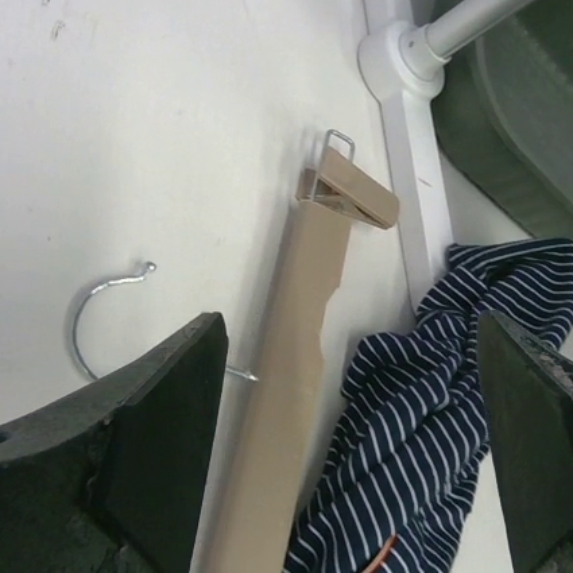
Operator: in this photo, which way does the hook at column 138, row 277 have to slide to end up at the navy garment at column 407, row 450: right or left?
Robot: right
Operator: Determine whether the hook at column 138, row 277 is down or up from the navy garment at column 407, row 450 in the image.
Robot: up
